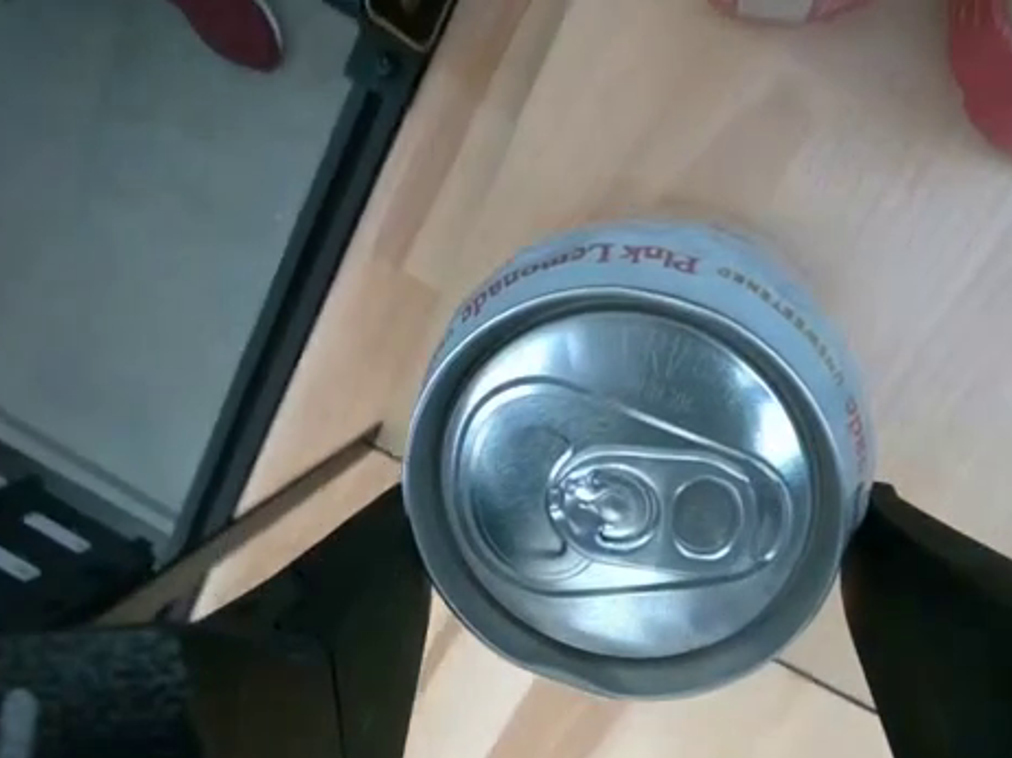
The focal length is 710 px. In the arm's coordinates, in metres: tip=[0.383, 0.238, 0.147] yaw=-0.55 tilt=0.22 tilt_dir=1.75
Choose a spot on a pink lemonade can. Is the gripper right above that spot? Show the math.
Pink lemonade can: at (631, 515)
Going straight down, the gripper lands at: (641, 517)
Gap right in the image ≈ 0.000 m
Gap up in the image ≈ 0.008 m
Image right, in the arm's axes = (cos(yaw), sin(yaw)) = (cos(-0.55), sin(-0.55)) = (0.853, -0.523)
Image up, in the arm's axes = (-sin(yaw), cos(yaw)) = (0.523, 0.853)
Move = gap right × image right + gap up × image up = 0.000 × (0.853, -0.523) + 0.008 × (0.523, 0.853) = (0.004, 0.007) m
New position = tip + move = (0.383, 0.238) + (0.004, 0.007) = (0.387, 0.245) m
Length of the move = √(0.004² + 0.007²) = 0.008 m
Lined up (within 0.02 m)? 0.008 < 0.02, so yes
